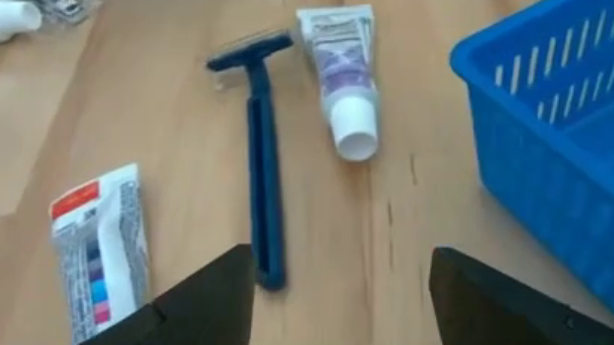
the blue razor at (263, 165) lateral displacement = left: 0.03 m
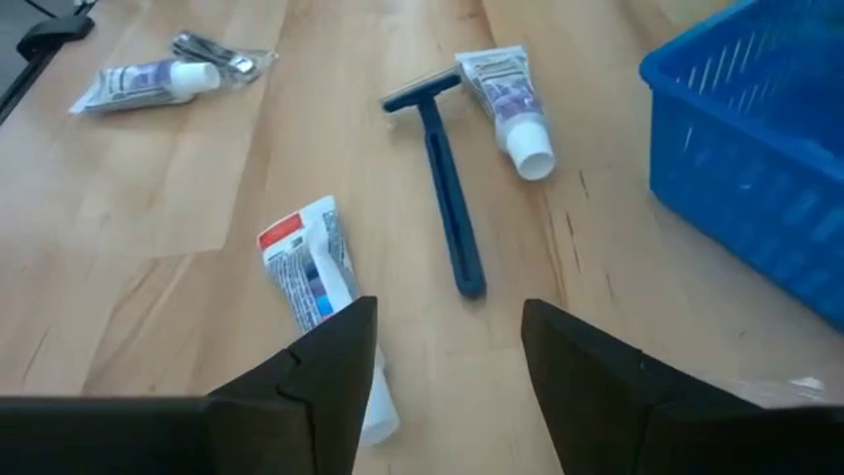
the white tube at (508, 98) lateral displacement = right: 0.03 m
